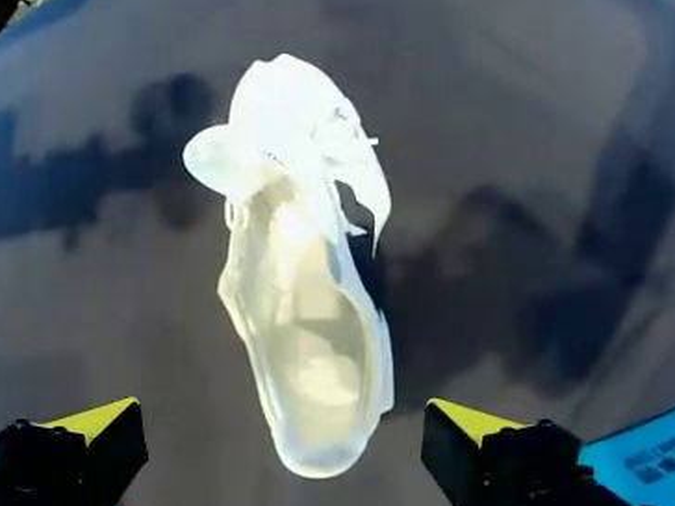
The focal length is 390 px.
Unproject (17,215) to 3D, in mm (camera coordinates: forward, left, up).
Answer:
(341, 366, 45)

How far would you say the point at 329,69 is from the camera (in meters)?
0.311

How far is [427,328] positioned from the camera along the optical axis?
29.4 cm

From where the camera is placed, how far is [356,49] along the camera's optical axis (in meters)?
0.310

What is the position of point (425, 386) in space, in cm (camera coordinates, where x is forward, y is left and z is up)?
(29.2, -7.1, -10.4)

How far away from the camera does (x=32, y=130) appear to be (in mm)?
344

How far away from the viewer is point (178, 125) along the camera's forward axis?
32.3 centimetres

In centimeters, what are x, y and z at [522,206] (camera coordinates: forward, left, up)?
(29.2, -15.0, 3.7)

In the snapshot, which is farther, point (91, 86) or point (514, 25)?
point (91, 86)

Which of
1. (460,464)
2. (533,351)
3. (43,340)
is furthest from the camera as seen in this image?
(43,340)

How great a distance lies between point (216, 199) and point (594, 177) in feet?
1.085

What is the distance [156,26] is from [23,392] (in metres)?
0.448

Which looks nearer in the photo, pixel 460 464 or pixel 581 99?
pixel 460 464

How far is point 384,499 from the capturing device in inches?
11.38

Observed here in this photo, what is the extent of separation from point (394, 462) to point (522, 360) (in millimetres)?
133

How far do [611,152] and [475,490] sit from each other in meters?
0.336

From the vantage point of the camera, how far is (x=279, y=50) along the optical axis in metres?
0.317

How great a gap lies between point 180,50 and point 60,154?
174mm

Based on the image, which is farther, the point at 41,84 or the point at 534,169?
the point at 41,84

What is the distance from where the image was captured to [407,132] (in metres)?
0.303

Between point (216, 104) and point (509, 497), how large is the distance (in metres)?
0.346

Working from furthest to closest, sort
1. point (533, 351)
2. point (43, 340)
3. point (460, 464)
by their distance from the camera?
point (43, 340)
point (533, 351)
point (460, 464)

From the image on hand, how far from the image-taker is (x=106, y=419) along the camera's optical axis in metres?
0.080
